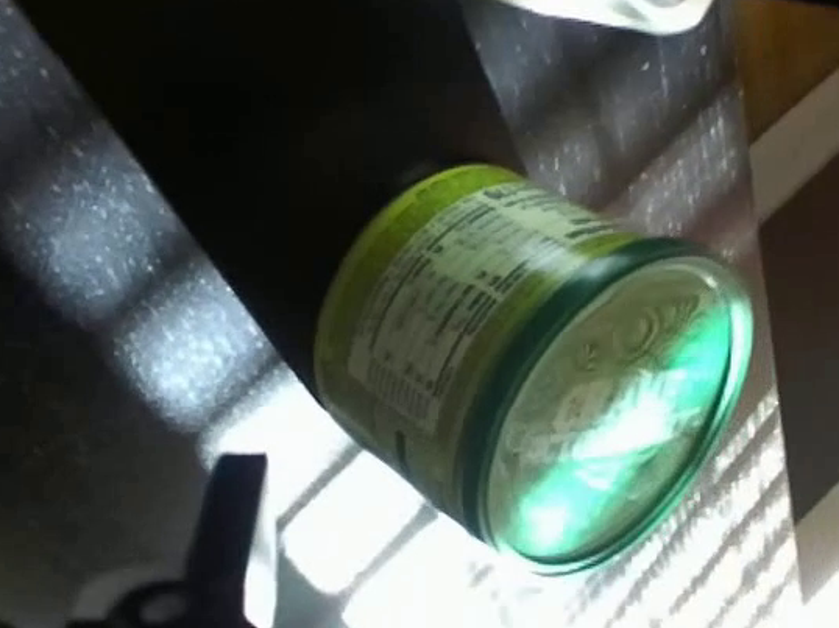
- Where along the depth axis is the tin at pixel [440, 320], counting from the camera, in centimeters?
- 25.8 centimeters or so.
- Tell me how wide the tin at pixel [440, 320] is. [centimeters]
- 10.4 centimeters or so.
